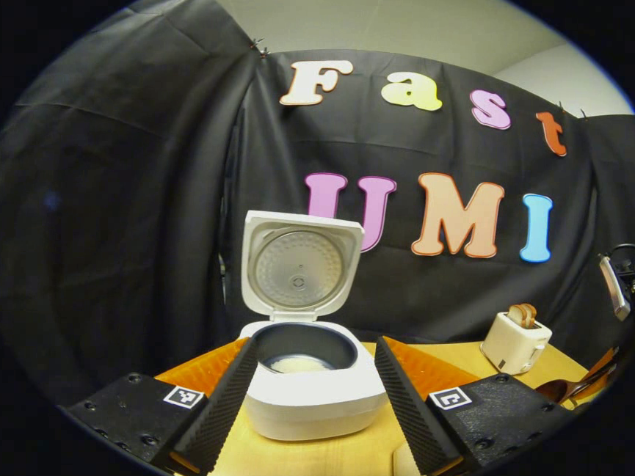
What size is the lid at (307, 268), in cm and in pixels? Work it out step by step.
True size ≈ 22.8 cm
Opposite edges: (241, 263), (354, 273)
Size in the image = √((354 − 241)² + (273 − 263)²) = 113 px
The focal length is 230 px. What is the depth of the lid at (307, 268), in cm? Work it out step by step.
Depth = focal length × true size ÷ size in the image = 230 × 22.8 ÷ 113 = 46.4 cm
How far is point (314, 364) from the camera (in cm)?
45.2
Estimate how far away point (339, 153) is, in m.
0.770
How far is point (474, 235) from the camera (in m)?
0.675
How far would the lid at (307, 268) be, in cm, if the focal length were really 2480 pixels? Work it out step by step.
Depth = focal length × true size ÷ size in the image = 2480 × 22.8 ÷ 113 = 500.4 cm
